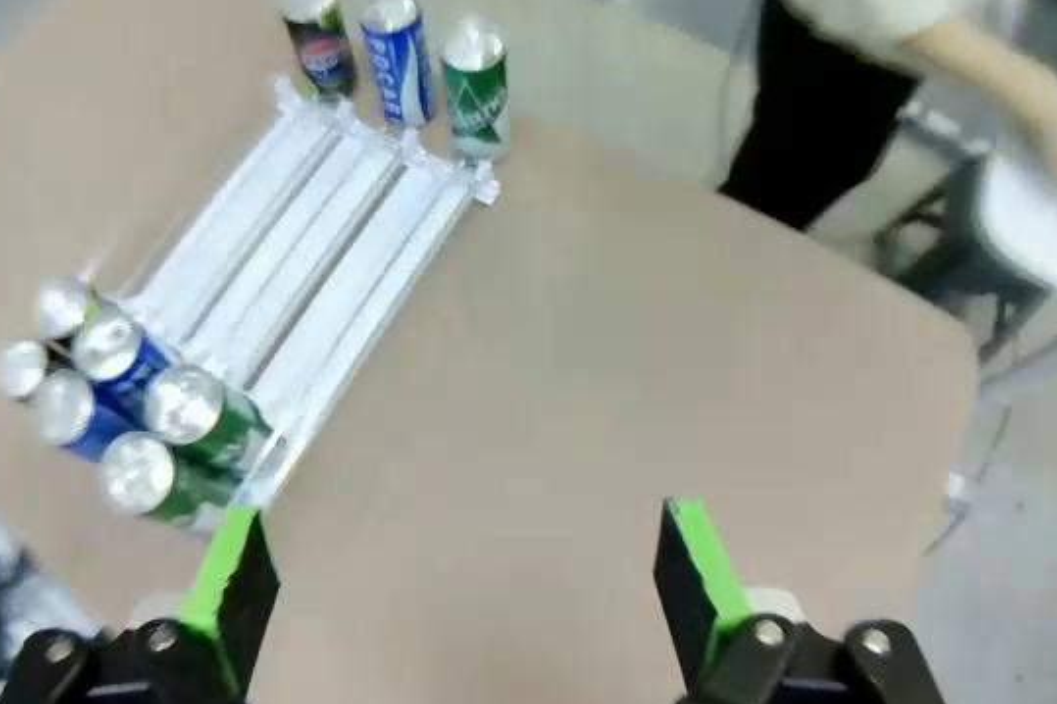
gripper aperture needed for the green can seen at (475, 83)?
4.8 cm
distance camera the black can seen at (314, 18)
57.7 cm
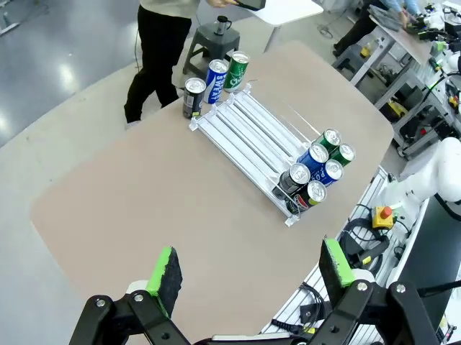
gripper aperture needed for the blue can seen at (314, 157)?
6.2 cm
distance camera the blue can seen at (314, 157)
58.8 cm
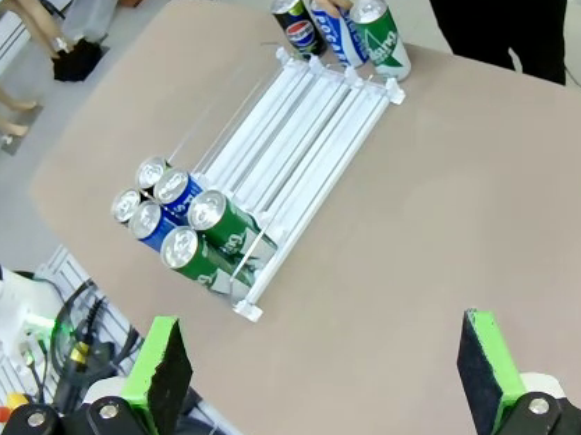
distance camera the black can seen at (287, 9)
75.2 cm
